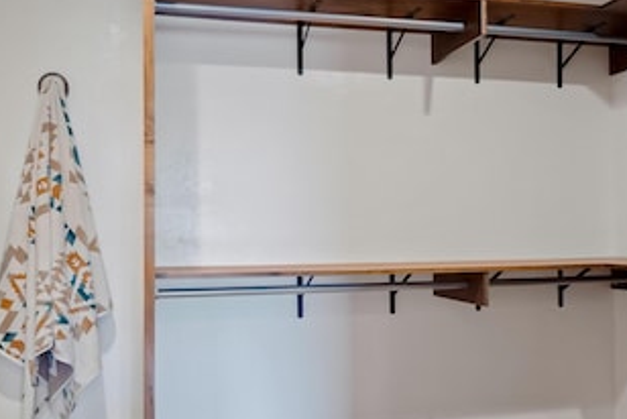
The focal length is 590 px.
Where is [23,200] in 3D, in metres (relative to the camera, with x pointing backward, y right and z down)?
(-2.10, -1.07, -0.03)

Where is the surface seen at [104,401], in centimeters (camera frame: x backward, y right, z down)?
(-223, -83, 76)

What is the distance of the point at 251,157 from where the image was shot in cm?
244

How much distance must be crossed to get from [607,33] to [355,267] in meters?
1.67

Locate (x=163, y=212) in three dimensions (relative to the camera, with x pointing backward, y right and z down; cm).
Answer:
(-232, -60, 1)

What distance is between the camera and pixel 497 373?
9.07 ft

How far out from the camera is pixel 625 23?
2.78 meters

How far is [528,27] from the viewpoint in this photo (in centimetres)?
274

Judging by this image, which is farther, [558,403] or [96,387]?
[558,403]

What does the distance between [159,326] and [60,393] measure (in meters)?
0.44

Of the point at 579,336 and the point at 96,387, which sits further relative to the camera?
the point at 579,336

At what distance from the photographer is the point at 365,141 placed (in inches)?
102

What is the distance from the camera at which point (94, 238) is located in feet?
7.11

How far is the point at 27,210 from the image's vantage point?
81.9 inches

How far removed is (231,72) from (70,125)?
669 millimetres

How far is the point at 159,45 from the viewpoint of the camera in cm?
233

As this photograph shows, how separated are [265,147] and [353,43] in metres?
0.59

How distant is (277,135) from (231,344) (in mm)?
892

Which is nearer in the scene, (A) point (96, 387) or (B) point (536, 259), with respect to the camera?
(A) point (96, 387)

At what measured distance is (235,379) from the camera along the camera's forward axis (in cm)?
240

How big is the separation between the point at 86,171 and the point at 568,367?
7.71 feet
